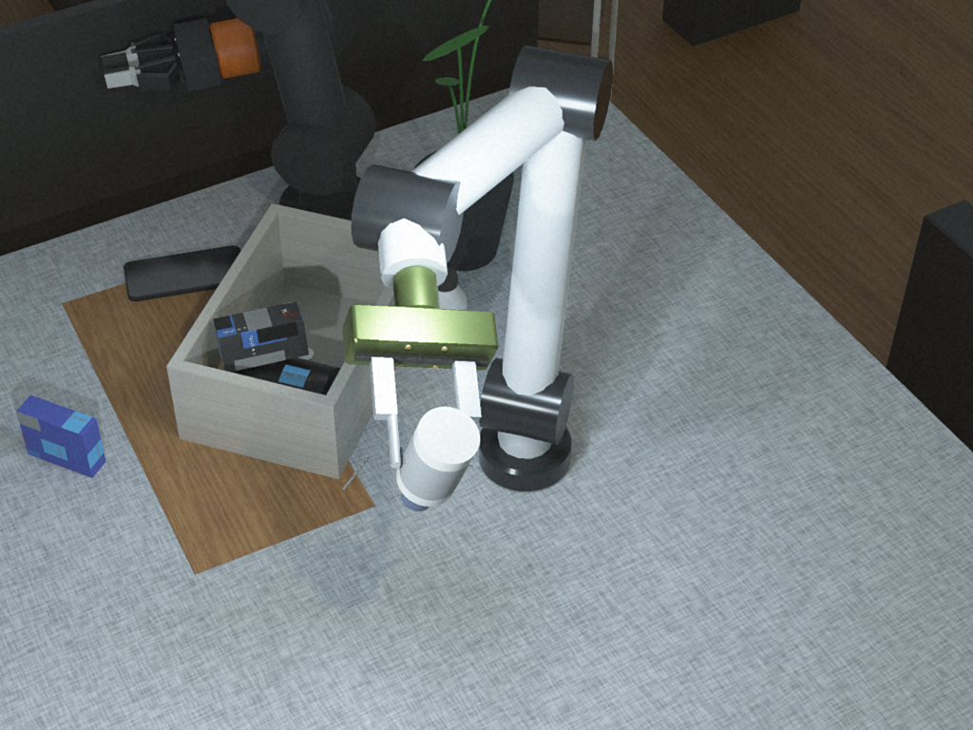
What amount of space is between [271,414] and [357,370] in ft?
0.357

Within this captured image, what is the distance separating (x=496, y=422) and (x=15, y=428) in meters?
0.577

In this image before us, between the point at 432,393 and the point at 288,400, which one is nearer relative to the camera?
the point at 288,400

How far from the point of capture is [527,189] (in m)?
1.734

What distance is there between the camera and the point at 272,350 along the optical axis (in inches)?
75.68

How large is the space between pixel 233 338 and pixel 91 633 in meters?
0.360

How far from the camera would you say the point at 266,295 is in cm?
210.5

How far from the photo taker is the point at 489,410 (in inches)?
73.19

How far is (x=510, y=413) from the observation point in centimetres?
185.3

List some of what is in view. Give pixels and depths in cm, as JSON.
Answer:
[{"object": "bottle", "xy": [437, 457], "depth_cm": 142.6}, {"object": "phone", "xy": [179, 273], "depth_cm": 216.5}]

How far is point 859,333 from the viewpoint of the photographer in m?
3.293

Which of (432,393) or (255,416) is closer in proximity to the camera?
(255,416)

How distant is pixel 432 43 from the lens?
250.9 cm

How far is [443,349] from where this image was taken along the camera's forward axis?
1537mm

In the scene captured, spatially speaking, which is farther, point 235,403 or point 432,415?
point 235,403

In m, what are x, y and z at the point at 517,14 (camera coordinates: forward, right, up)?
(2.558, 0.047, 0.531)

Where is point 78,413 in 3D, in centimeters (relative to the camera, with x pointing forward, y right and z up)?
(189.9, -45.9, -5.5)

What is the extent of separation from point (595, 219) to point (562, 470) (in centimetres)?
46.9
